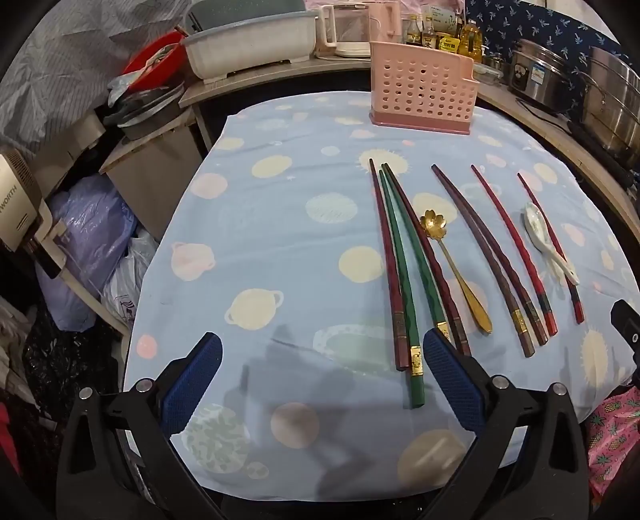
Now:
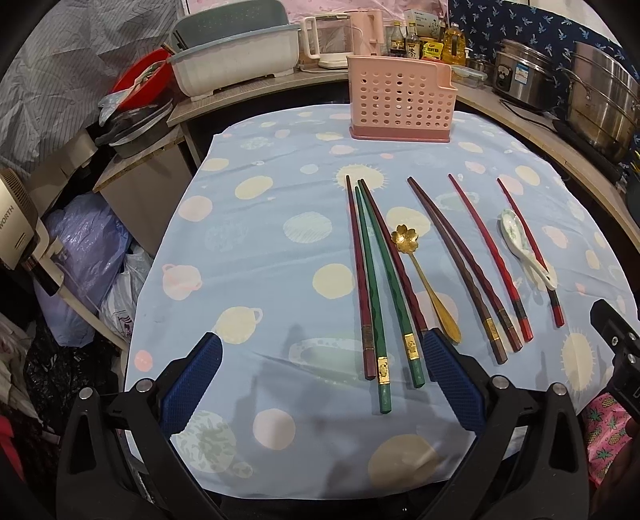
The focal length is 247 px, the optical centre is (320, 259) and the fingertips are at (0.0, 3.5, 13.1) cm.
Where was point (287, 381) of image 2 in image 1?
[309, 371]
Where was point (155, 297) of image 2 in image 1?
[162, 278]
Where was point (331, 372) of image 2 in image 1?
[359, 362]
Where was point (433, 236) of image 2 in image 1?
[459, 224]
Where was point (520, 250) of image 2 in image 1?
[543, 244]
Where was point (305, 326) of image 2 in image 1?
[330, 311]
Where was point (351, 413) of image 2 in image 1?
[379, 406]
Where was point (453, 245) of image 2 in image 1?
[480, 234]
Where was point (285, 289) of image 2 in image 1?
[307, 271]
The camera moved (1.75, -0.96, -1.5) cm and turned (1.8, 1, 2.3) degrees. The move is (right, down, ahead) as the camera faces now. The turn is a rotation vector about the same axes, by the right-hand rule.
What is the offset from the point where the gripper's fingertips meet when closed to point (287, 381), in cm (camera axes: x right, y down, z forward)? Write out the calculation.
Match in image 1: (309, 371)
Lens distortion: too large to triangulate
Estimated depth ≈ 15.7 cm
Right of the camera ≈ -2.3 cm
Down from the camera ≈ 8.5 cm
From the fingertips = (right, down, depth) - fingertips = (-2.3, 8.5, 15.7) - (0.0, 3.5, 13.1) = (-2.3, 5.0, 2.6) cm
Would closing now pinch that exact spot? no
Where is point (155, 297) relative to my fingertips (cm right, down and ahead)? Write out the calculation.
Match in image 1: (162, 278)
Lens distortion: too large to triangulate
Estimated depth ≈ 20.0 cm
Right of the camera ≈ -16.2 cm
Down from the camera ≈ 3.7 cm
From the fingertips = (right, down, depth) - fingertips = (-16.2, 3.7, 20.0) - (0.0, 3.5, 13.1) = (-16.2, 0.2, 6.9) cm
Would closing now pinch that exact spot? no
